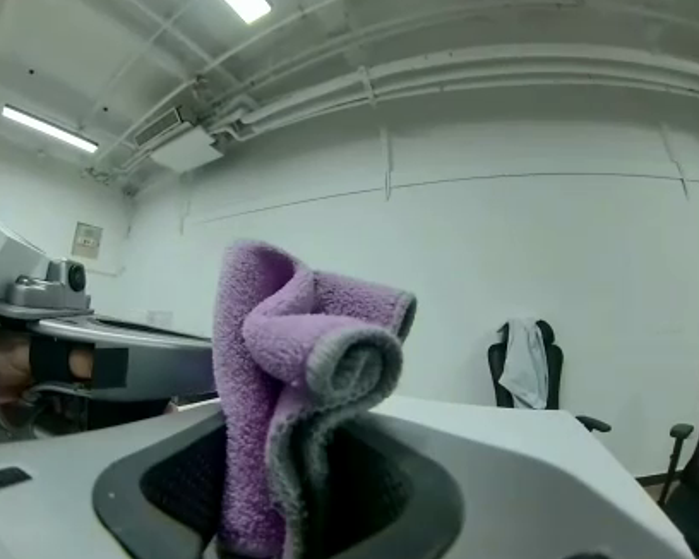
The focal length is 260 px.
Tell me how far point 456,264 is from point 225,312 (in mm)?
1891

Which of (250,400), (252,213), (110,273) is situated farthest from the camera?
(110,273)

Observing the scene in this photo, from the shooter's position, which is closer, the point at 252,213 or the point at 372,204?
the point at 372,204

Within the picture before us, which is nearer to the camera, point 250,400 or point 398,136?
point 250,400

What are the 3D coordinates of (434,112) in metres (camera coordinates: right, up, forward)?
(0.785, 1.418, 2.048)

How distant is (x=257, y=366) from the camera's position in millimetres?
82

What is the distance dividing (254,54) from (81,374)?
286.3 centimetres

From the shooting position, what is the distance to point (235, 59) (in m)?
1.847

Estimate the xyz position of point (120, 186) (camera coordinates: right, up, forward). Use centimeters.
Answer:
(-383.4, 166.5, 321.5)

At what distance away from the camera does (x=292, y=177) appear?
2396mm

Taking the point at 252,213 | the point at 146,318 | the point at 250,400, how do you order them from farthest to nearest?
1. the point at 252,213
2. the point at 146,318
3. the point at 250,400

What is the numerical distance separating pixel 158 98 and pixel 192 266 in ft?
6.675

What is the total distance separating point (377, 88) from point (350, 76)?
0.233 metres

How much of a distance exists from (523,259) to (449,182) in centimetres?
75.6

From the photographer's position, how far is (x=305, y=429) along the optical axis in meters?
0.076

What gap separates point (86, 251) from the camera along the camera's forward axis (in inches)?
108.08

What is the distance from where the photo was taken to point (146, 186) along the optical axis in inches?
133.64

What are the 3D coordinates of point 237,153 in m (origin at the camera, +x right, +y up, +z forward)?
(-1.292, 1.540, 2.735)

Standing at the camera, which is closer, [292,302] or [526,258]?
[292,302]

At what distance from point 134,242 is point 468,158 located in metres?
4.582

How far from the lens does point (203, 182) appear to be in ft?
9.400

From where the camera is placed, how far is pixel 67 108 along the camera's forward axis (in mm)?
1613

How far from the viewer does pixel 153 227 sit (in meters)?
3.116
